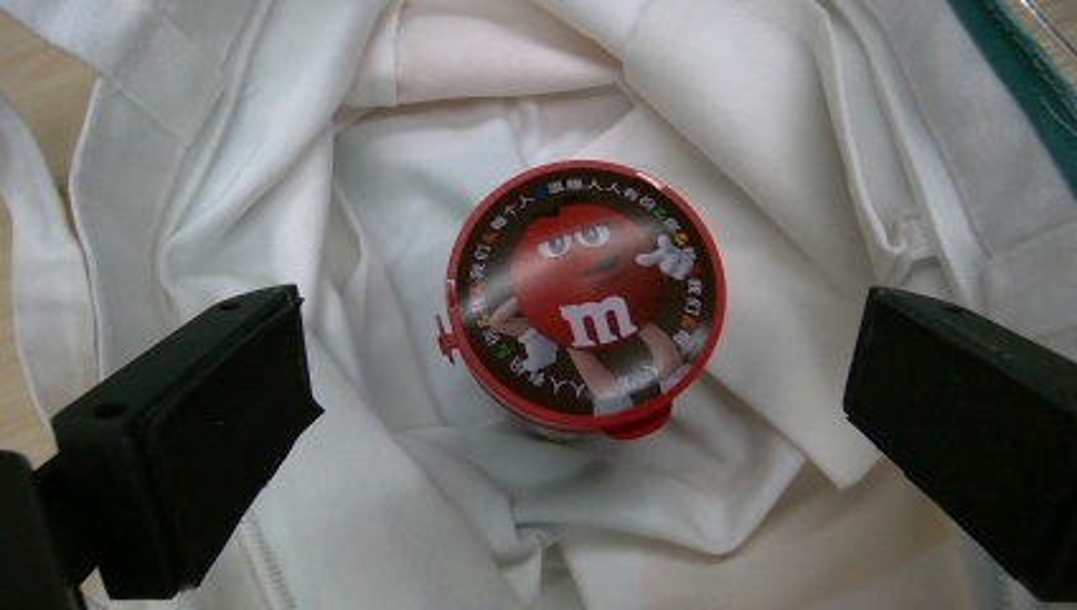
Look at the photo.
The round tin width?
6.2 centimeters
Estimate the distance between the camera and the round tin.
12.3 centimeters
